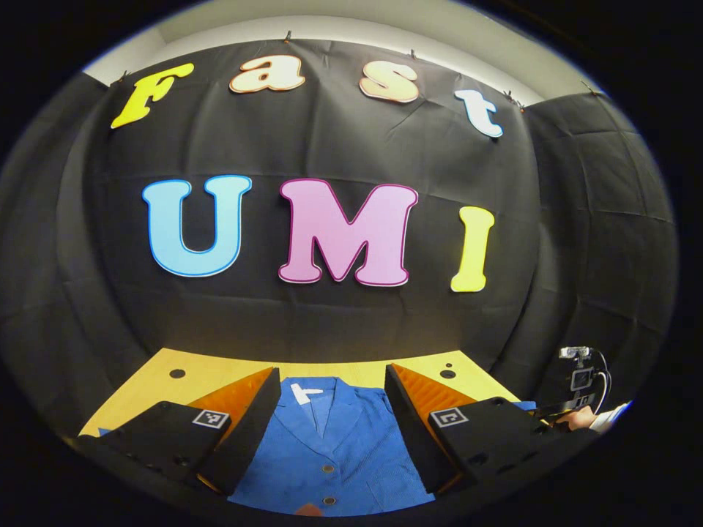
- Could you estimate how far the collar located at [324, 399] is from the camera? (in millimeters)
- Maybe 516 millimeters.
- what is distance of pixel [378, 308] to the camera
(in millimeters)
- The camera is 679 millimeters from pixel [378, 308].
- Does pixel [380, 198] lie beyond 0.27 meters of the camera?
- yes
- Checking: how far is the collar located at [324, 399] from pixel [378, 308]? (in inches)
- 13.2 inches or so.
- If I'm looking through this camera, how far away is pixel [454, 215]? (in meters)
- Somewhere near 0.663 meters.
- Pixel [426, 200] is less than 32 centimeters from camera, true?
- no
